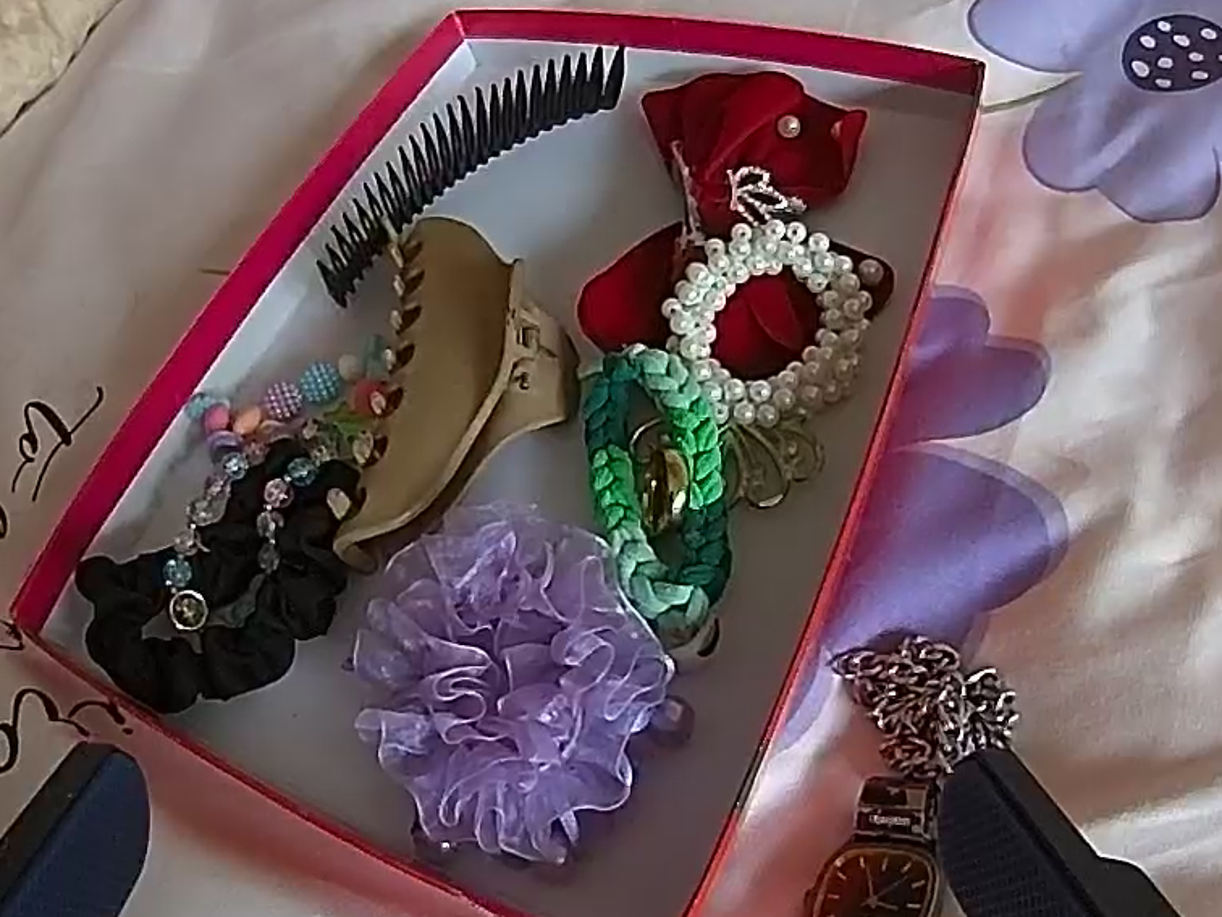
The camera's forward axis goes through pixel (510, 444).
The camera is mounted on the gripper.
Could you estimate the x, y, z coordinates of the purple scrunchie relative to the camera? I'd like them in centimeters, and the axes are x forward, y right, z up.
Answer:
(22.0, -0.5, -4.3)
